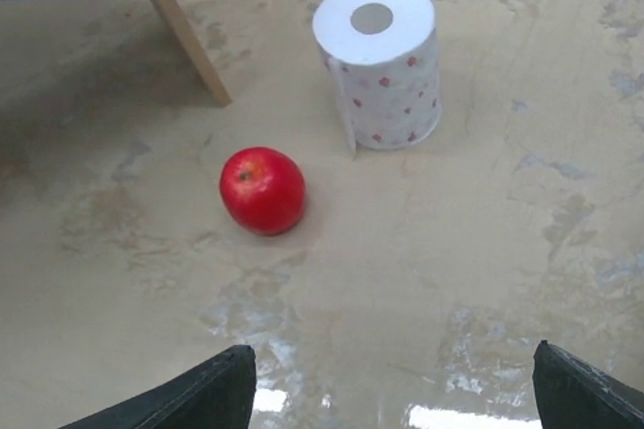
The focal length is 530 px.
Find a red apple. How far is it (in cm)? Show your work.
Location: (263, 189)
Opposite edges: (262, 147), (262, 235)
Size in pixels = 235 - 147 = 88 px
True size ≈ 7.8 cm
Distance from the camera = focal length * true size / size in pixels = 530 * 7.8 / 88 = 47.0 cm
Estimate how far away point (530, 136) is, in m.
0.523
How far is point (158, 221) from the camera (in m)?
0.536
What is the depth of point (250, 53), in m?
0.616
